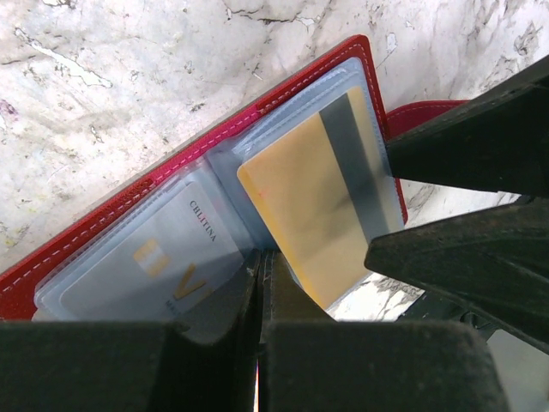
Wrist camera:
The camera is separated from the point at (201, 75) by 0.120 meters.
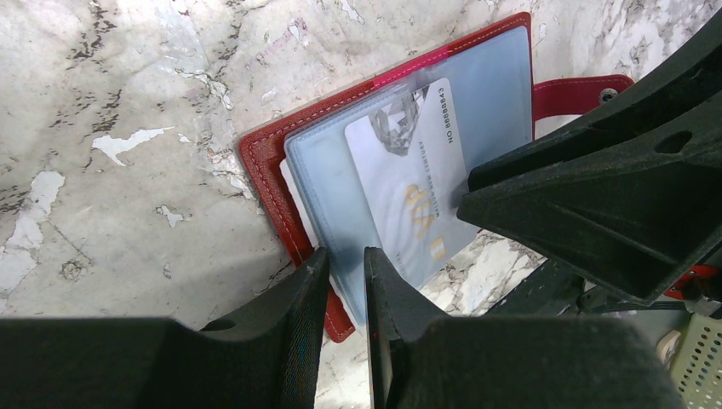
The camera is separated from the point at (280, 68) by 0.126 meters.
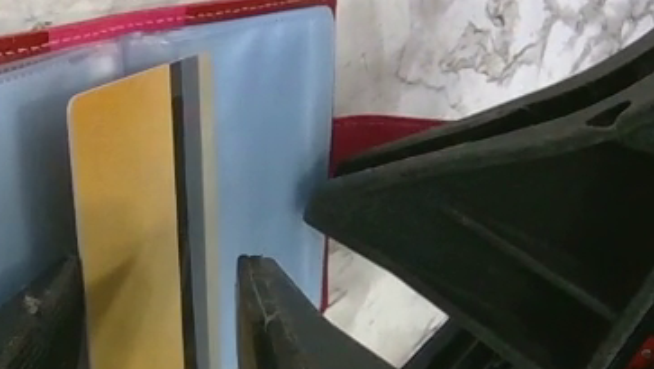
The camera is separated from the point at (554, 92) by 0.210 meters.
